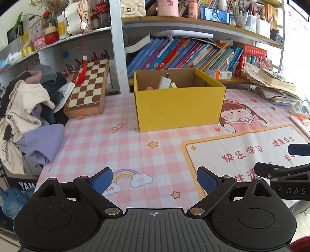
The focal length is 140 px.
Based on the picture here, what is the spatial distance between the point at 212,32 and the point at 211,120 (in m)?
0.67

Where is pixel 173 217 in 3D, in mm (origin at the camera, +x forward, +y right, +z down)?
(56, 8, 37)

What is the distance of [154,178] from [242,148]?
0.784 ft

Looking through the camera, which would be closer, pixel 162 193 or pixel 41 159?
pixel 162 193

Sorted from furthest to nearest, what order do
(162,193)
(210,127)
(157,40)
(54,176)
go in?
(157,40) > (210,127) > (54,176) > (162,193)

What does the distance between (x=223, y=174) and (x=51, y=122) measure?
1.676 ft

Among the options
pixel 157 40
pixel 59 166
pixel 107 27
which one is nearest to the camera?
pixel 59 166

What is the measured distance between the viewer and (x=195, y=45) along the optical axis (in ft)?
1.92

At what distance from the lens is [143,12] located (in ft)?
1.38

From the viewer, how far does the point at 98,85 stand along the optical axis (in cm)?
48.3

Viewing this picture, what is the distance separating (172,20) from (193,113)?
1.397ft

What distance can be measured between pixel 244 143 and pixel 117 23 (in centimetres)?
59.7

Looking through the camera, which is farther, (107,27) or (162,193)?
(107,27)

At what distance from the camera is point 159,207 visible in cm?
22.7

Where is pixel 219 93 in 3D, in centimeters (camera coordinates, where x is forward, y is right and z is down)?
(34.5, 17.0, -10.8)

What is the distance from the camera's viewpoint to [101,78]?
50.1 cm

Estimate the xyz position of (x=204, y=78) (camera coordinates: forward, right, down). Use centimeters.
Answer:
(44.8, 16.5, -18.9)

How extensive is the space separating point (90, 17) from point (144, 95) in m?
0.48

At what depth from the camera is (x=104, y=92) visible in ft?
1.66

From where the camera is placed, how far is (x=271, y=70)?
629 millimetres

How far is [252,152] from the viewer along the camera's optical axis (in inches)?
12.29

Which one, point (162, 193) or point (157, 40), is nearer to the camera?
point (162, 193)

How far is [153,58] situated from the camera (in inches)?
24.04
